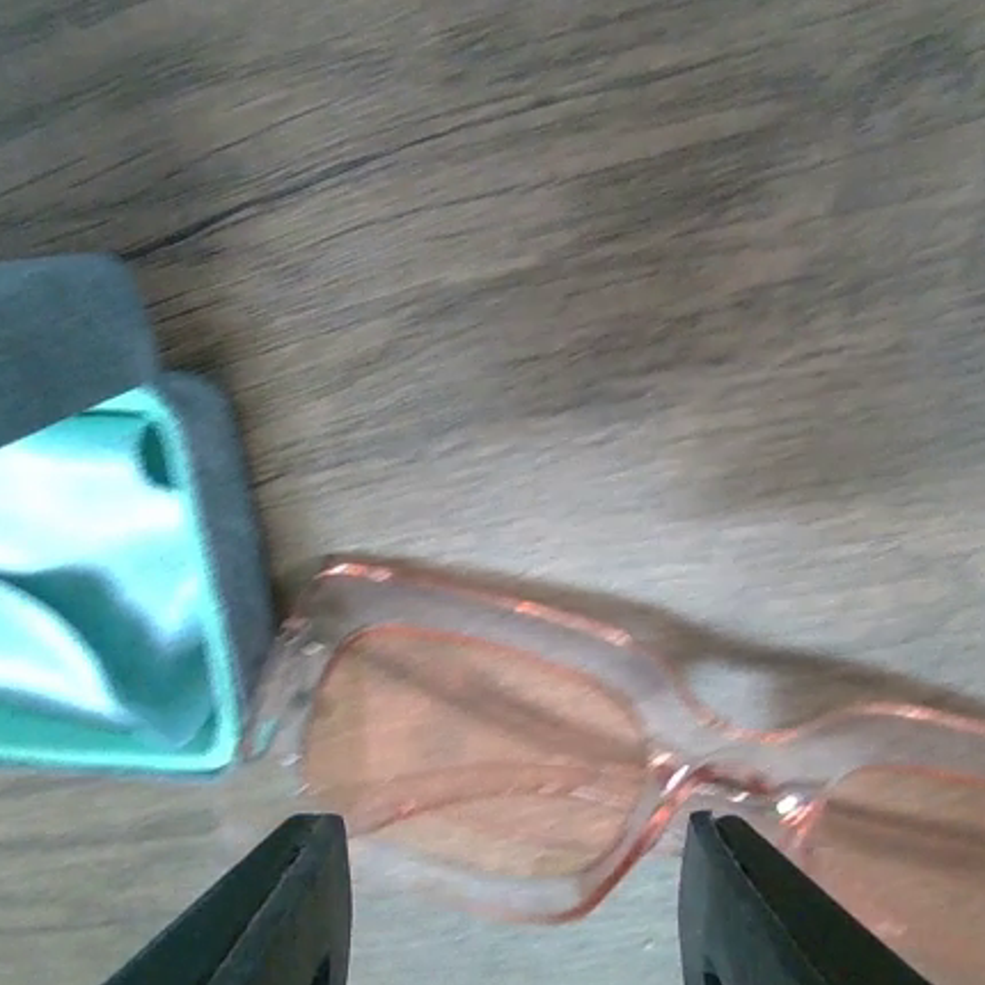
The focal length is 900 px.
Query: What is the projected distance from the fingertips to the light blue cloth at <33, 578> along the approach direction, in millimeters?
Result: 64
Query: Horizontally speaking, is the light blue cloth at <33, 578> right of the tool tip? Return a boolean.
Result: False
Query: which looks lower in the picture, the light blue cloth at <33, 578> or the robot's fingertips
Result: The robot's fingertips
